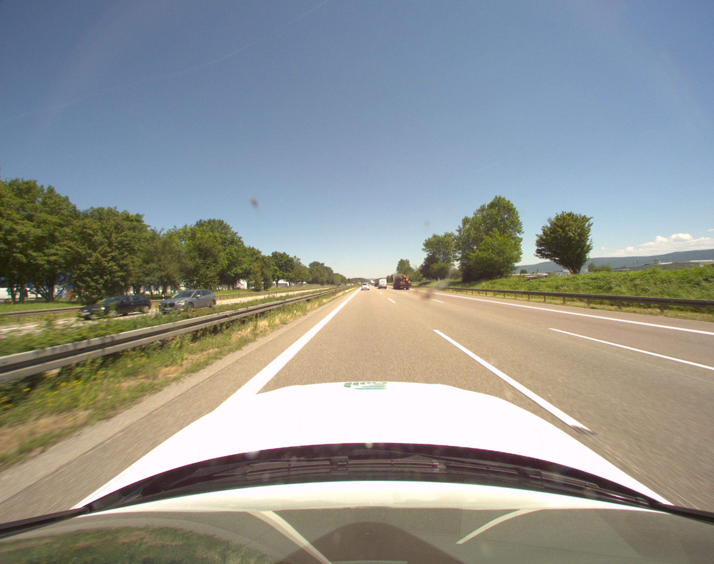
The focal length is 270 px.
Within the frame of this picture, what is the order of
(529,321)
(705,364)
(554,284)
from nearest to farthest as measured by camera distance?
(705,364) → (529,321) → (554,284)

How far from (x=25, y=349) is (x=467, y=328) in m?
9.33

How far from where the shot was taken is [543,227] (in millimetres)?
30959

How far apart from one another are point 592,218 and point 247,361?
35.7 m

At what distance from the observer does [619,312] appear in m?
12.9

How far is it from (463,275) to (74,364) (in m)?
52.2

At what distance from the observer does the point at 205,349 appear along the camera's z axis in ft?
20.1

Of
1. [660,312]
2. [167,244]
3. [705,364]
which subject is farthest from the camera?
[167,244]

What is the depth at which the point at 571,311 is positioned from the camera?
526 inches

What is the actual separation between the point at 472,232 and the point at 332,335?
4776 centimetres

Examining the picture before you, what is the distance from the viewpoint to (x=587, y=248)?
27875mm

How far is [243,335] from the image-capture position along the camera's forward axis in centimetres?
767

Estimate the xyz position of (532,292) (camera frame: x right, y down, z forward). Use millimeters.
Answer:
(13645, 911, 21378)

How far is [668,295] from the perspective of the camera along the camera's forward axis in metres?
14.0

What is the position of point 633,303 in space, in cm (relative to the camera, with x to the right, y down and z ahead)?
(1556, 128, 1530)

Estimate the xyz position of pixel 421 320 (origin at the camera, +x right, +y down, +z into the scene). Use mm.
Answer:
(2396, 1587, 10716)

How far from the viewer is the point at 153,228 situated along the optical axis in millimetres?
34819

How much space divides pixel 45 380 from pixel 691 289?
23.3 meters

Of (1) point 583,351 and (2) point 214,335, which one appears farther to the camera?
(2) point 214,335

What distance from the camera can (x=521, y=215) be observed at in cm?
4531

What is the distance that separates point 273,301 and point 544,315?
39.9ft

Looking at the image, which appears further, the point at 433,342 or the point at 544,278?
the point at 544,278

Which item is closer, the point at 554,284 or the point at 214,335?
the point at 214,335
